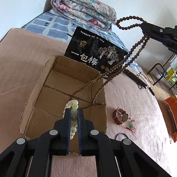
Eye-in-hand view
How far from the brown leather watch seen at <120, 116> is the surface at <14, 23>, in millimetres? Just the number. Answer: 638
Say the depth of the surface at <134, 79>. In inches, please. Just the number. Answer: 24.1
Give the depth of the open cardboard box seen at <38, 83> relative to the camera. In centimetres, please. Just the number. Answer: 22.9
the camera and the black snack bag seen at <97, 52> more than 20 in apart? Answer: Nope
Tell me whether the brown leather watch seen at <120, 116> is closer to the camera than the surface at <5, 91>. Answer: Nope
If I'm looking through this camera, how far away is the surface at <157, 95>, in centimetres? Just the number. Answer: 162.7
